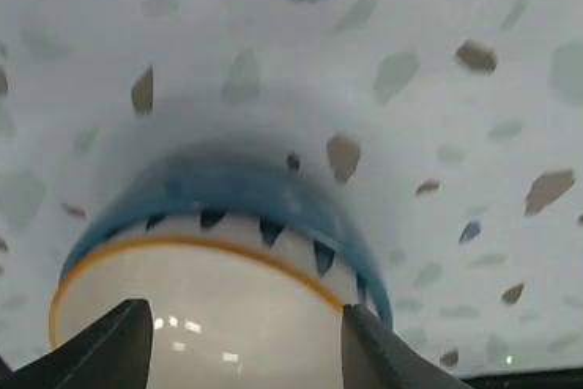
does the patterned bowl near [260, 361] fall within 10 inches of gripper tips
True or false?

true

